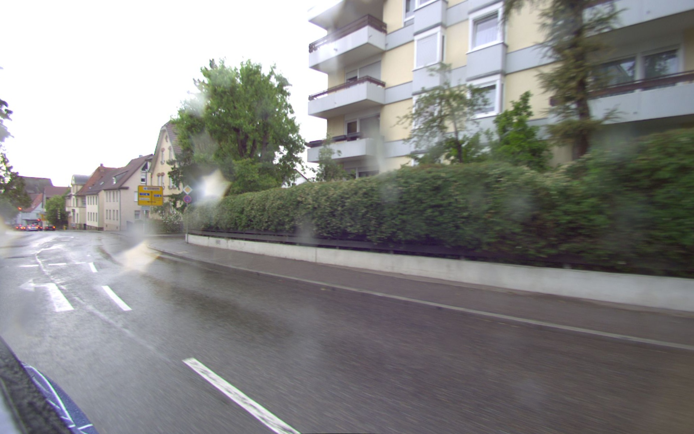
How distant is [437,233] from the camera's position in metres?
7.83

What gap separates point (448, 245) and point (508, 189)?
179cm

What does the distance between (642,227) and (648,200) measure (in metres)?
0.50

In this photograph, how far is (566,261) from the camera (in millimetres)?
6359

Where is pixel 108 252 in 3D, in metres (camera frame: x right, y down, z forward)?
(-12.64, 1.93, 19.52)

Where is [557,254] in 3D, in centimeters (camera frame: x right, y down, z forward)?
(378, 65, 629)

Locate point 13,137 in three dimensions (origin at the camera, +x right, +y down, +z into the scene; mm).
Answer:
(-21921, -5038, 24073)

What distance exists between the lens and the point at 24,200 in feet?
151

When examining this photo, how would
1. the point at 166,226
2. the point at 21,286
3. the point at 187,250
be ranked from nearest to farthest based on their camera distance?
the point at 21,286 → the point at 187,250 → the point at 166,226

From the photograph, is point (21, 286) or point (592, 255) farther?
point (21, 286)

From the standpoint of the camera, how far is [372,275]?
9.36 metres

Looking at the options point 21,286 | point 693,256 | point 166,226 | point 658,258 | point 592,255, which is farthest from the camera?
point 166,226

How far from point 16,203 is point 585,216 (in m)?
58.6

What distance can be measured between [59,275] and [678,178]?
1482 cm

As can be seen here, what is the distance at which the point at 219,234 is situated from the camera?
56.0ft

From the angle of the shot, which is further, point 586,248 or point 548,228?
point 548,228

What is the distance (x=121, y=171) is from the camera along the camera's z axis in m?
71.4

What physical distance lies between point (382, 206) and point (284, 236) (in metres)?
4.91

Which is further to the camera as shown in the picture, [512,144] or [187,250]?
[187,250]

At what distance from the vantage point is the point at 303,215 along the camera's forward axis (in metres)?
11.3

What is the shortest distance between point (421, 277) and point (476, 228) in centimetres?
189

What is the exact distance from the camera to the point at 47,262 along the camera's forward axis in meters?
14.6

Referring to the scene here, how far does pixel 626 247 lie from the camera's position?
5639 mm
